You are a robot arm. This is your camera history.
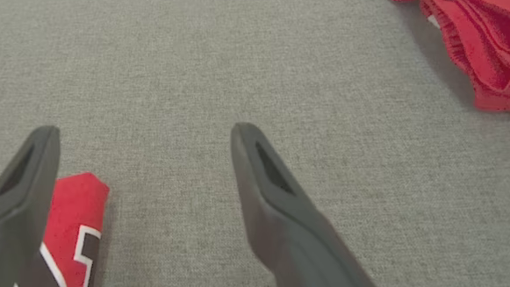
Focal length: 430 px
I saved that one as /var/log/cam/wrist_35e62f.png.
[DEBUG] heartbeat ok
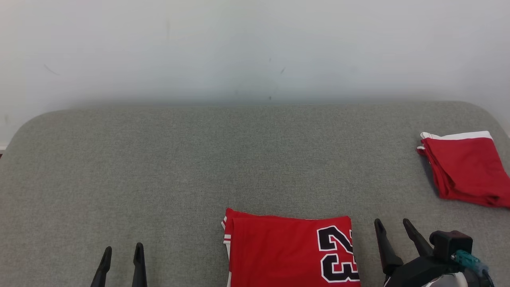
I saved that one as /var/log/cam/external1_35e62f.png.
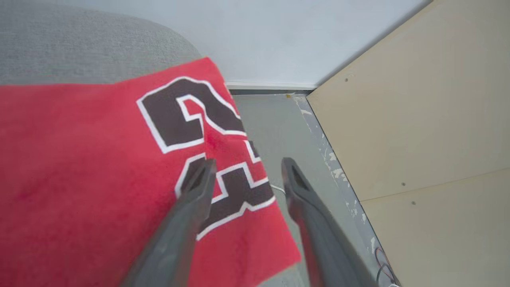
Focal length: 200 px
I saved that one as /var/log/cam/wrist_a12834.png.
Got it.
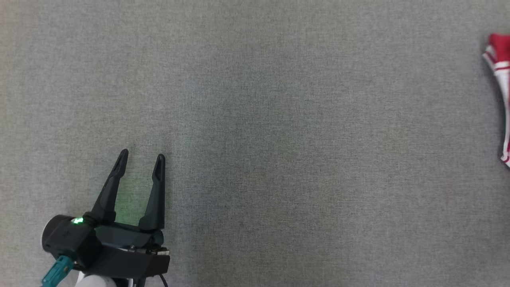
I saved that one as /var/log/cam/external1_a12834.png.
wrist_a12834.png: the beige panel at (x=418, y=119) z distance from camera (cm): 53.5
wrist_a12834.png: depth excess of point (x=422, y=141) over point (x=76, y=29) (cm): 36.2
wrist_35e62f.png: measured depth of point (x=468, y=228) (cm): 20.2
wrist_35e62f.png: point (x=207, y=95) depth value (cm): 24.8
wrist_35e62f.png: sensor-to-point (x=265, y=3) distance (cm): 31.4
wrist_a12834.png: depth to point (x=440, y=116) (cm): 49.6
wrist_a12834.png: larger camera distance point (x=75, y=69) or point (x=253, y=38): point (x=253, y=38)
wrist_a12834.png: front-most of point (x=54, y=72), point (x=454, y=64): point (x=54, y=72)
